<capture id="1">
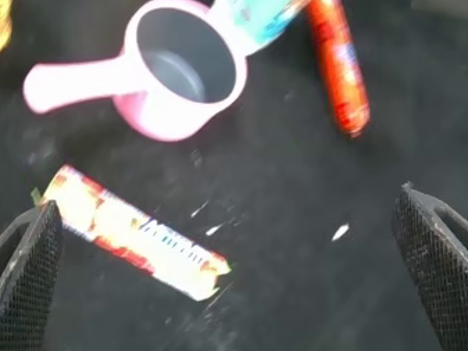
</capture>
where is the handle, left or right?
left
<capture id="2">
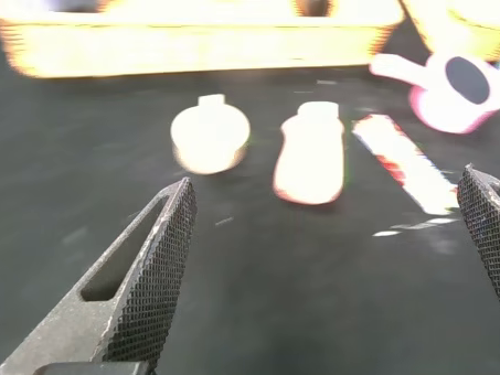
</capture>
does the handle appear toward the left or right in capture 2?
right
